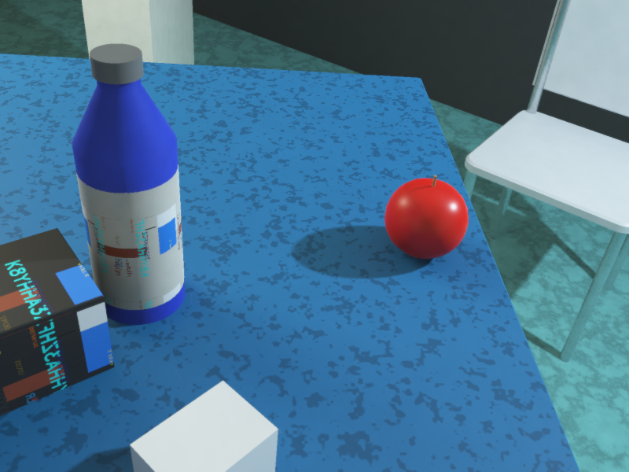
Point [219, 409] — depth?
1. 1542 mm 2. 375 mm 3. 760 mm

2

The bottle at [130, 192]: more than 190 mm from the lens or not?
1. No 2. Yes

2

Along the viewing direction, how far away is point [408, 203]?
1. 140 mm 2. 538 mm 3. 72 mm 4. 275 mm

2

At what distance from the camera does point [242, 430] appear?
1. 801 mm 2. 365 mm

2

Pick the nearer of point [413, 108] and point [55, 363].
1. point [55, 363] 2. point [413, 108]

1

